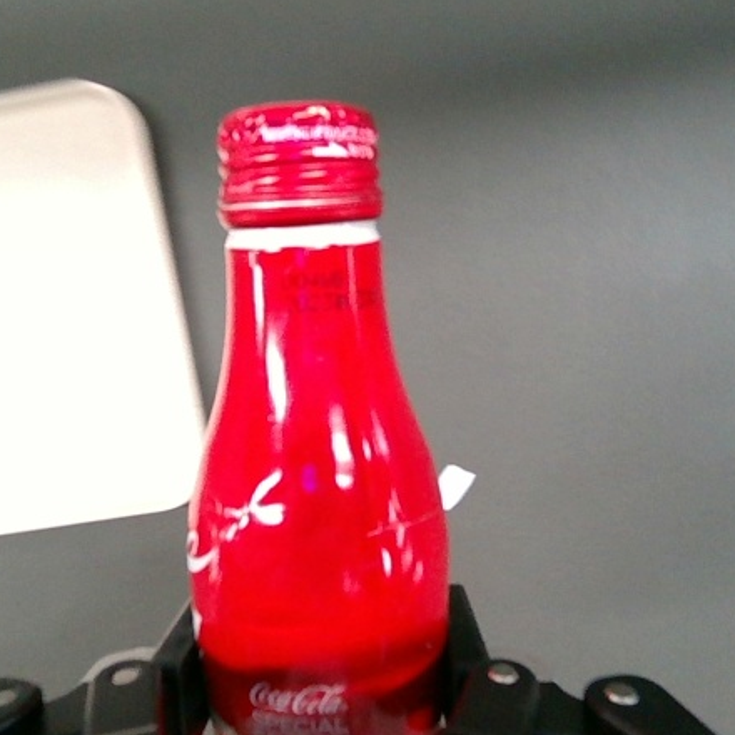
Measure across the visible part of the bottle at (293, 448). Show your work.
Physical span ≈ 4.0 cm
Endpoints: (206, 448), (426, 448)
Apparent span = 426 − 206 = 220 px
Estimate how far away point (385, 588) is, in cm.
11.0
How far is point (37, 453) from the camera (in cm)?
43.1
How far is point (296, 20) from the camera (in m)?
0.39
